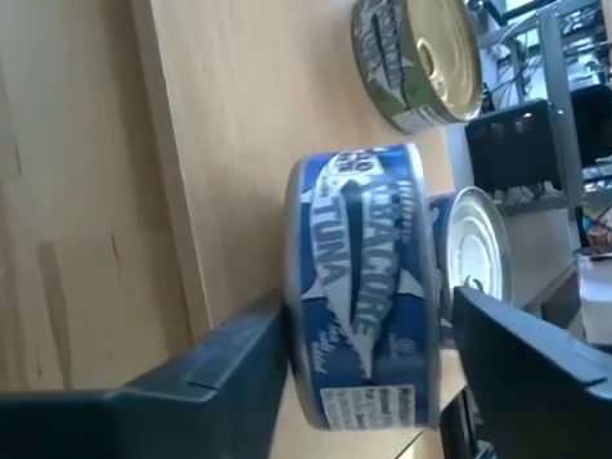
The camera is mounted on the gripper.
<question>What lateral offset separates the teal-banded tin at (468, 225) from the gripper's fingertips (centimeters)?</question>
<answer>Right by 5 cm</answer>
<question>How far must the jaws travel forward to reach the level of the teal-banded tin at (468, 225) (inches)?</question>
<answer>About 4 in</answer>
